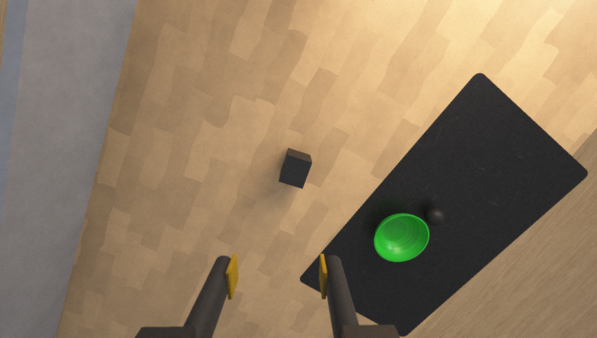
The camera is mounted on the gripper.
Taking depth into account, the block seen at (295,168) and the bowl seen at (400,237) are 312 mm apart.
Looking through the camera, the bowl seen at (400,237) is about 546 mm away.
In camera coordinates, pixel (236,70) has a depth of 431 mm.
The depth of pixel (315,201) is 518 mm.
Of pixel (543,9) and pixel (454,240), the one farther from the camera is pixel (454,240).
In camera coordinates, the block seen at (295,168) has a depth of 434 mm.
